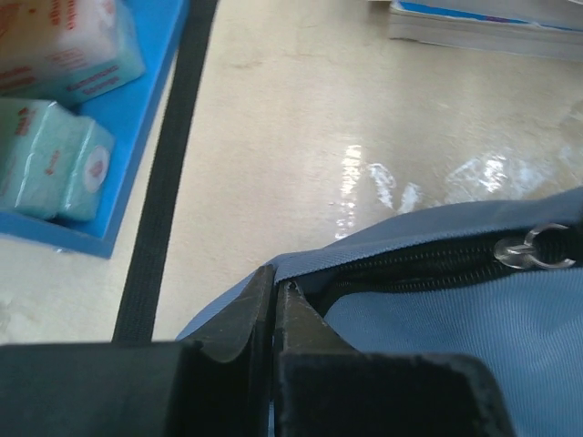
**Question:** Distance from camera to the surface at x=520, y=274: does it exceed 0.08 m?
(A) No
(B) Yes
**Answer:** B

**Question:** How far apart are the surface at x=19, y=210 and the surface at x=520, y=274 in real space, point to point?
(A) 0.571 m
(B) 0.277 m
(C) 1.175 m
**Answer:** B

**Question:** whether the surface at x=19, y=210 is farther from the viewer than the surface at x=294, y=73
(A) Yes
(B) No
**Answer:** B

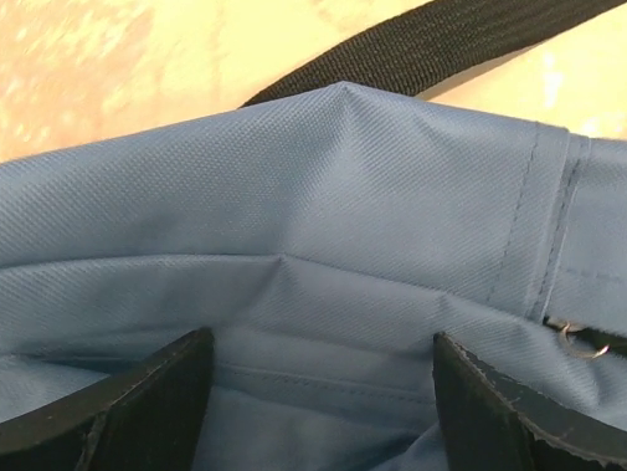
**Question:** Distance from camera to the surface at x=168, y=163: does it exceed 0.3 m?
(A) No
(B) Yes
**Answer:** A

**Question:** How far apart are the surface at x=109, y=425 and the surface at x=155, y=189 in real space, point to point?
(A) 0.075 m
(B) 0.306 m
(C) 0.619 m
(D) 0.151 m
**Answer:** A

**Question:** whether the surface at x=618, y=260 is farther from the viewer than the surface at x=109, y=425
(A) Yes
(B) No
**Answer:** A

